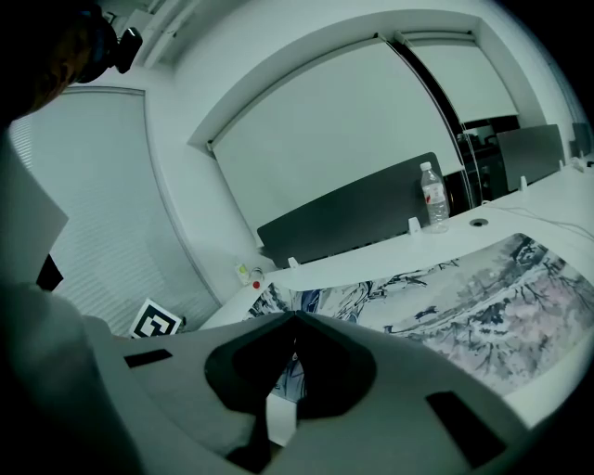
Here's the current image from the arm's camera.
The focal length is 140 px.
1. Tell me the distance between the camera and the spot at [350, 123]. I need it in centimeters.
50.7 cm
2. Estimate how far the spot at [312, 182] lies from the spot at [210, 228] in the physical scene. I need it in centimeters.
60.7 cm
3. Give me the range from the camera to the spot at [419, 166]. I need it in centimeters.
34.1 cm
